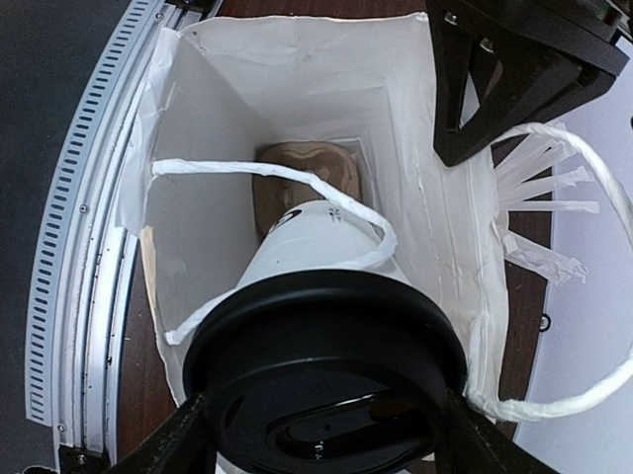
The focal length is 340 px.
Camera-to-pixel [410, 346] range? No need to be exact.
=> 8cm.
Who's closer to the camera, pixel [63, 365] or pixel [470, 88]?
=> Pixel [470, 88], it seems.
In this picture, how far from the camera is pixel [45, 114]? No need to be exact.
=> About 30cm.
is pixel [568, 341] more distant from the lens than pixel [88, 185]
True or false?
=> True.
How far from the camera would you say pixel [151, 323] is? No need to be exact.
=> 34cm.
